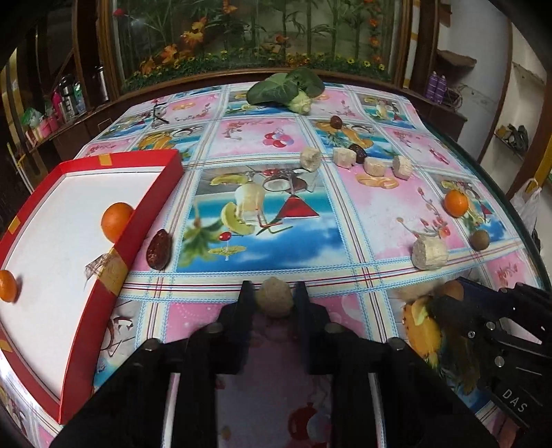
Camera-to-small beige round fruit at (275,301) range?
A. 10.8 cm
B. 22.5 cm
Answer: A
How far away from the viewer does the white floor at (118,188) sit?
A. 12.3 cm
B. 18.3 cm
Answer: B
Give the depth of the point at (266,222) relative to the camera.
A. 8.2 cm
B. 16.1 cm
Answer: B
